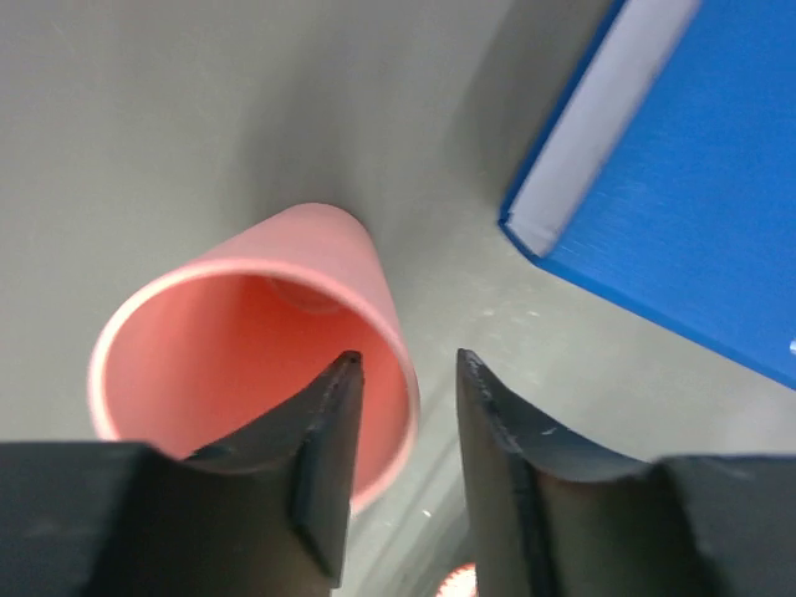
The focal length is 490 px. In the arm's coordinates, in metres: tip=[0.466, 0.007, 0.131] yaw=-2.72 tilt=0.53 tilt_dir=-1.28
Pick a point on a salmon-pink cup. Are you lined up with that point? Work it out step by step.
Salmon-pink cup: pixel (228, 335)
Where the gripper would land: (407, 361)
Error right in the picture ≈ -0.071 m
Error up in the picture ≈ -0.014 m, ignoring height (the point only appears above the landing spot because of the viewpoint)
Picture right, in the arm's axes = (cos(yaw), sin(yaw)) = (cos(-2.72), sin(-2.72)) = (-0.912, -0.409)
Picture up, in the arm's axes = (-sin(yaw), cos(yaw)) = (0.409, -0.912)
Move = error right * picture right + error up * picture up = -0.071 * (-0.912, -0.409) + (-0.014) * (0.409, -0.912) = (0.059, 0.042) m
Goal = tip + move = (0.466, 0.007) + (0.059, 0.042) = (0.525, 0.049) m
Distance to move = sqrt(0.059^2 + 0.042^2) = 0.072 m
Lined up (within 0.02 m)? 0.072 >= 0.02, so no
